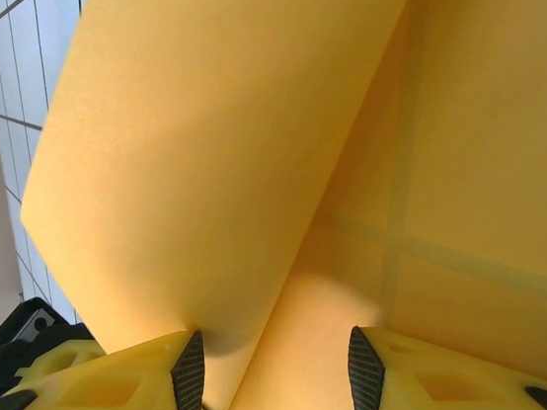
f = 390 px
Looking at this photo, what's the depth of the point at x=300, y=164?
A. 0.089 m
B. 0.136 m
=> A. 0.089 m
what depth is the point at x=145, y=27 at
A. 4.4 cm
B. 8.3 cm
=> B. 8.3 cm
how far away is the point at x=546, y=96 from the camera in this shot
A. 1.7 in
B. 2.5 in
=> B. 2.5 in
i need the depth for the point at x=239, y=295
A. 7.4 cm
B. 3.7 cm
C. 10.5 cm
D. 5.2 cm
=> C. 10.5 cm
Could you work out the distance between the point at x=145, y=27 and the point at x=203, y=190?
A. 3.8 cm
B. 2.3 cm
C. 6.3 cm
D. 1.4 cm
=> A. 3.8 cm
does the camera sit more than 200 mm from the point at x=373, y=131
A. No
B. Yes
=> A. No
